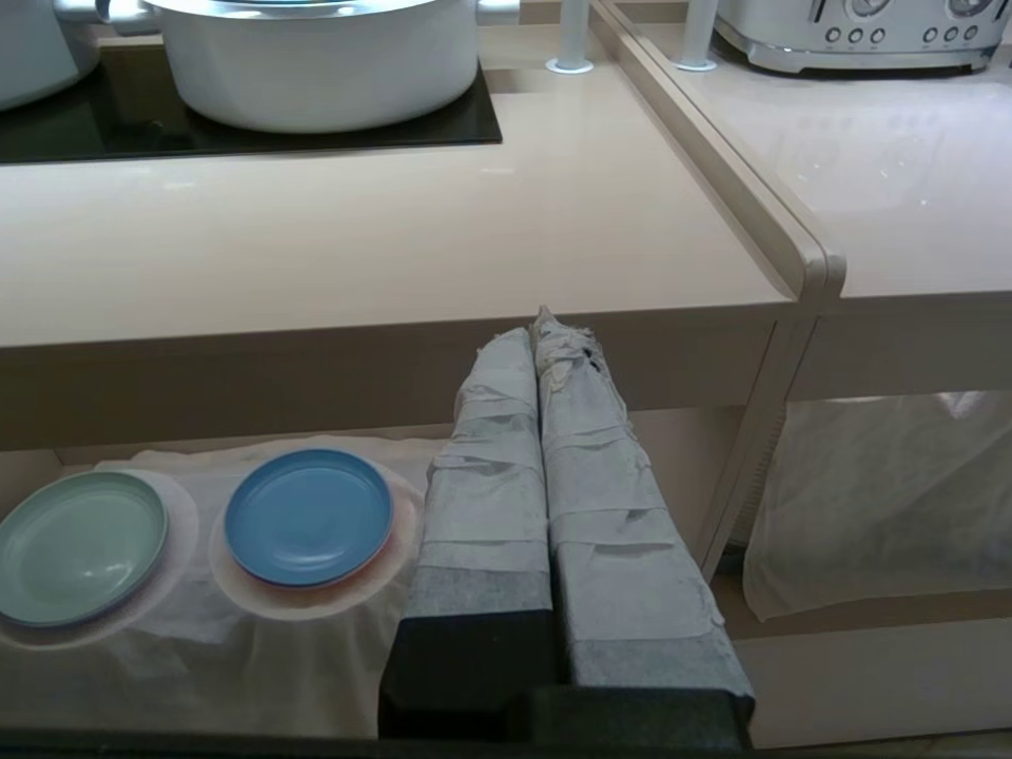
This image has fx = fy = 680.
Operator: Please check if the blue plate at (x=309, y=509)'s width goes beyond 40 cm. Reply YES or NO.
Robot: NO
Operator: Find the real distance, not the image one, between the blue plate at (x=309, y=509) and the mint-green plate at (x=75, y=546).
Robot: Roughly 26.6 cm.
Operator: What distance is the blue plate at (x=309, y=509) from the camera at?
Robot: Maybe 81.1 cm.
